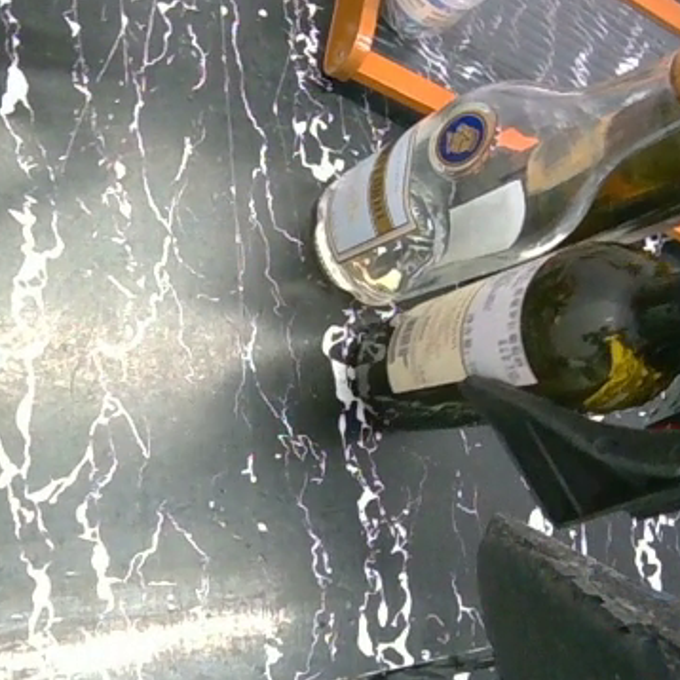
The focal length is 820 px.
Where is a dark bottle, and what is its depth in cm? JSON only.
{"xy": [578, 327], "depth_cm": 32.3}
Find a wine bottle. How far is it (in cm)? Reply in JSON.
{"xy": [466, 196], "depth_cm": 39.5}
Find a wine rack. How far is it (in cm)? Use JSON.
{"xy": [584, 16], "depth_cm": 62.4}
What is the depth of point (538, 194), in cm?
38.4
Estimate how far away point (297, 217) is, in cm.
50.7
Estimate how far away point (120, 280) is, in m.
0.456
